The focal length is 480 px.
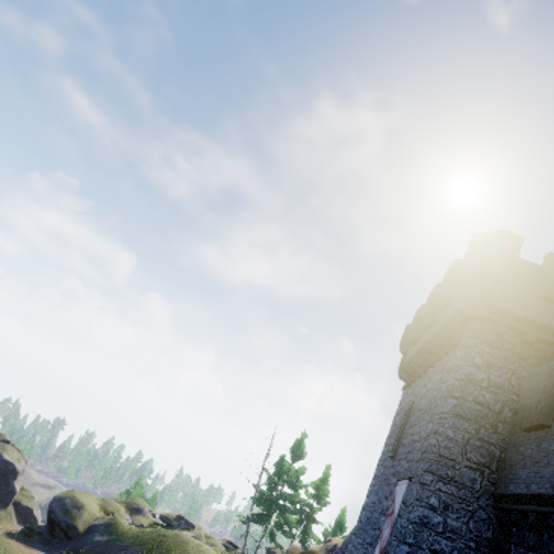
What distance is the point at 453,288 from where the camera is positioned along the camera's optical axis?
62.9 feet

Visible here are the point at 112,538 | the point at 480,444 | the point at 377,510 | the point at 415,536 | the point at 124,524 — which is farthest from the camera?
the point at 124,524

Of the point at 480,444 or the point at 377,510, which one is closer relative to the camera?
the point at 480,444

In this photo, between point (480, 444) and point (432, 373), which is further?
point (432, 373)

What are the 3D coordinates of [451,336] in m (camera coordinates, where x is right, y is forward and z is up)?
(6.83, 18.41, -2.41)

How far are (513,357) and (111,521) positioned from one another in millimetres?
25455

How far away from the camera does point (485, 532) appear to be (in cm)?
1374

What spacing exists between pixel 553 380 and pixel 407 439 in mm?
7323

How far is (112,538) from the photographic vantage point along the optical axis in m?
26.5

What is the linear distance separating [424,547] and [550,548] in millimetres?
4066

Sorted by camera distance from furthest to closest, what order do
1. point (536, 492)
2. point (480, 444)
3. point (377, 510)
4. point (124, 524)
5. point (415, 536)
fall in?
point (124, 524)
point (377, 510)
point (480, 444)
point (415, 536)
point (536, 492)

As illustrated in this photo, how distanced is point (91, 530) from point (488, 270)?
26.7 m

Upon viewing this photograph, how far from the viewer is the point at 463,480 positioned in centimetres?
1441

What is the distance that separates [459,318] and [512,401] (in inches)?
135

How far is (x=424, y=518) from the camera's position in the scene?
1395cm

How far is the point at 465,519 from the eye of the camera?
1390 centimetres

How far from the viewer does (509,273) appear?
55.4 ft

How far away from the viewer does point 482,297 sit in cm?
1646

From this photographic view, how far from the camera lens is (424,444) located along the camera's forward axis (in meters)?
16.0

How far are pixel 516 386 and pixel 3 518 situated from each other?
45.0m

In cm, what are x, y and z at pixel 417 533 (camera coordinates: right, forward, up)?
(435, 1378, -794)

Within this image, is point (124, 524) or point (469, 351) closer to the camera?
point (469, 351)

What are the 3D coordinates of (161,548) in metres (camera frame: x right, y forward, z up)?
(-6.37, 25.02, -15.08)
